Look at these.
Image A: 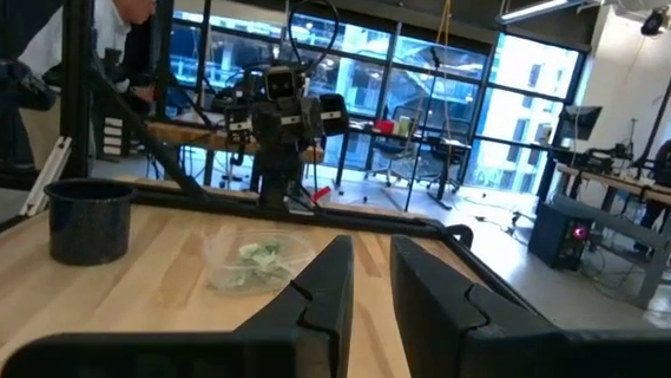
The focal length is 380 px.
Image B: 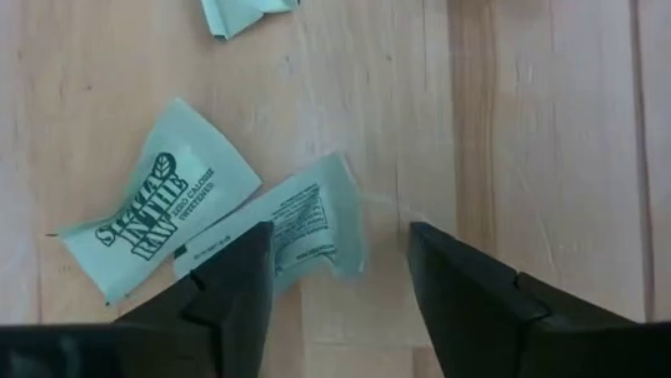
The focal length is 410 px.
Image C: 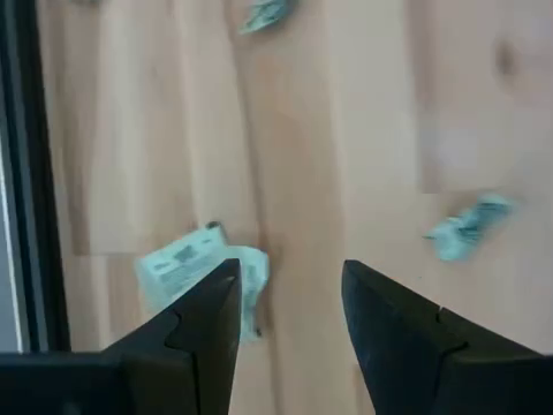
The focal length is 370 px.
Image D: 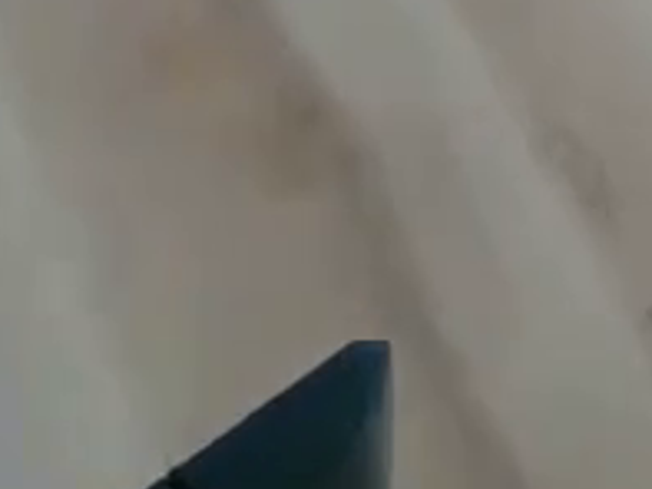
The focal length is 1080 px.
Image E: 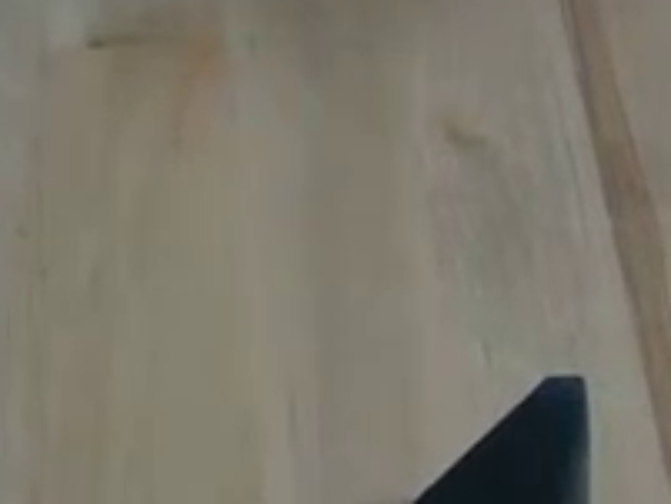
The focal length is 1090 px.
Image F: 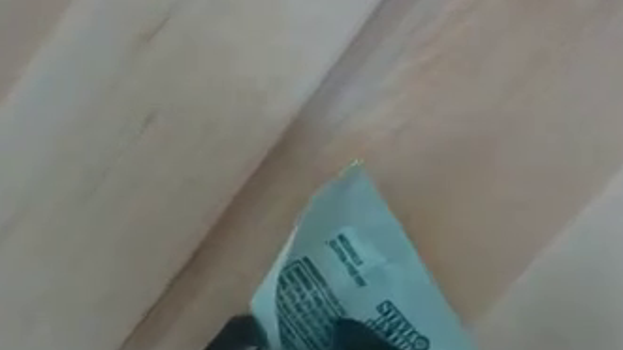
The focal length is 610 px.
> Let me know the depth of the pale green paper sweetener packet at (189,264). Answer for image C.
around 0.23 m
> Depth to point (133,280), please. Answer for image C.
around 0.23 m
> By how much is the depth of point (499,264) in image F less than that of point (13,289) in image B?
0.02 m
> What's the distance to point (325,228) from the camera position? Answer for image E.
around 0.26 m
